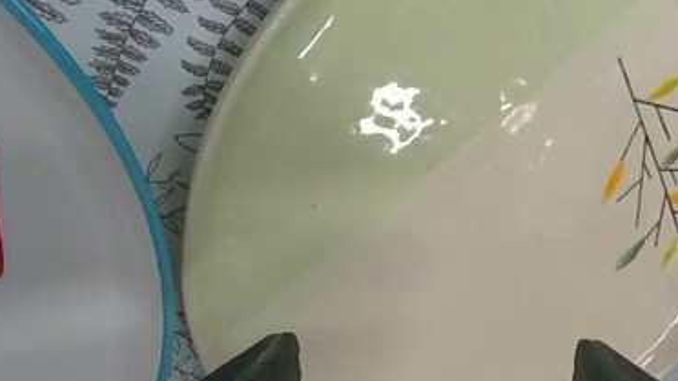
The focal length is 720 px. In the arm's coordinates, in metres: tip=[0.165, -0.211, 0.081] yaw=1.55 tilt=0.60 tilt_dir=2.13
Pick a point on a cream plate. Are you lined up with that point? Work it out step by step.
Cream plate: pixel (502, 143)
Going straight down, the gripper lands at: (333, 241)
Offset right in the image ≈ 0.051 m
Offset up in the image ≈ 0.018 m
Image right, in the arm's axes = (cos(yaw), sin(yaw)) = (cos(1.55), sin(1.55)) = (0.021, 1.000)
Image up, in the arm's axes = (-sin(yaw), cos(yaw)) = (-1.000, 0.021)
Move = offset right * image right + offset up * image up = 0.051 * (0.021, 1.000) + 0.018 * (-1.000, 0.021) = (-0.017, 0.051) m
Target = tip + move = (0.165, -0.211) + (-0.017, 0.051) = (0.148, -0.160) m
Length of the move = sqrt((-0.017)^2 + 0.051^2) = 0.054 m
Lined up (within 0.02 m)? 0.054 >= 0.02, so no
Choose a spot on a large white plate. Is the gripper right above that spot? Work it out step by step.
Large white plate: pixel (24, 307)
Going straight down, the gripper lands at: (333, 241)
Offset right in the image ≈ -0.074 m
Offset up in the image ≈ 0.001 m
Image right, in the arm's axes = (cos(yaw), sin(yaw)) = (cos(1.55), sin(1.55)) = (0.021, 1.000)
Image up, in the arm's axes = (-sin(yaw), cos(yaw)) = (-1.000, 0.021)
Move = offset right * image right + offset up * image up = -0.074 * (0.021, 1.000) + 0.001 * (-1.000, 0.021) = (-0.003, -0.074) m
Target = tip + move = (0.165, -0.211) + (-0.003, -0.074) = (0.162, -0.285) m
Length of the move = sqrt((-0.003)^2 + (-0.074)^2) = 0.074 m
Lined up (within 0.02 m)? 0.074 >= 0.02, so no
